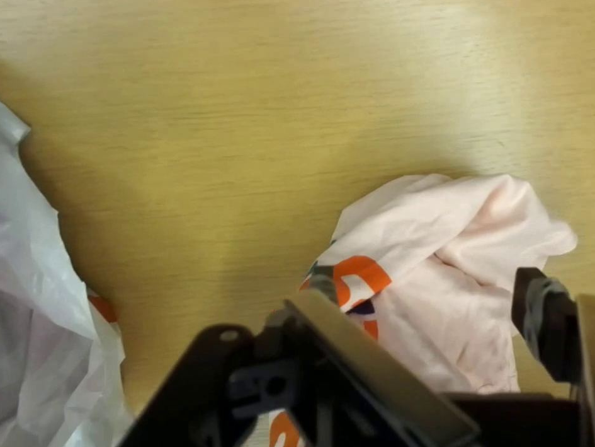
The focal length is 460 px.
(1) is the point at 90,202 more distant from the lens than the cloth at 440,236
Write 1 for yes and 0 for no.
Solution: 1
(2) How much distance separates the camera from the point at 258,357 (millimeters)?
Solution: 112 millimeters
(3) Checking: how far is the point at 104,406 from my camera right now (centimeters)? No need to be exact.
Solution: 29 centimeters
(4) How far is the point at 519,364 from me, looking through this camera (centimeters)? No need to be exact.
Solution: 36 centimeters
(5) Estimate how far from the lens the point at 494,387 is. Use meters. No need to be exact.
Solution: 0.27 meters
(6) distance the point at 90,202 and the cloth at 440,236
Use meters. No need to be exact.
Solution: 0.24 meters
